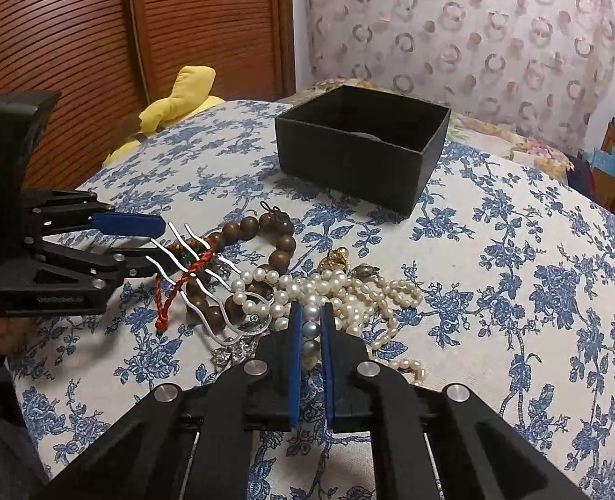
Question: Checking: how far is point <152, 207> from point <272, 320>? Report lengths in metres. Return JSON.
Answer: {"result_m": 0.183}

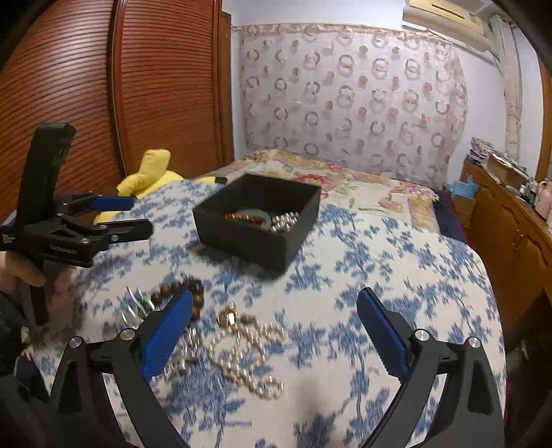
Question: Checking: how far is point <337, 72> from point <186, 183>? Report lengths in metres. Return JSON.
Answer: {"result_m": 1.891}

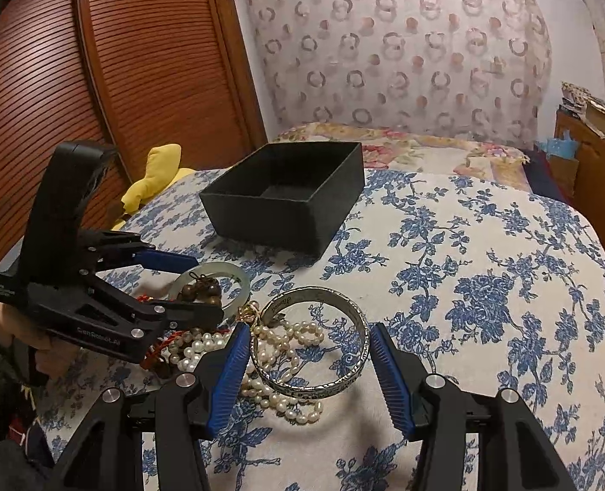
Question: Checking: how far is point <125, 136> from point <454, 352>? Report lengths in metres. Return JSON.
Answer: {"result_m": 1.063}

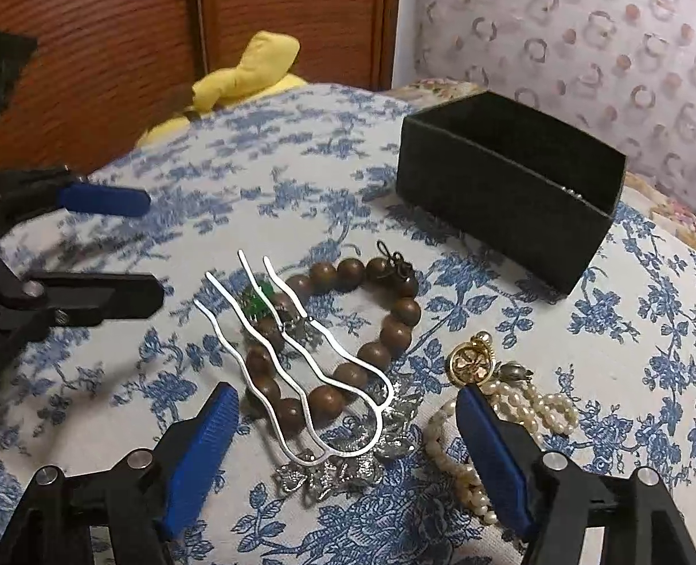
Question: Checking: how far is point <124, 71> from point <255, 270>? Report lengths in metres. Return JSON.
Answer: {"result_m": 0.777}

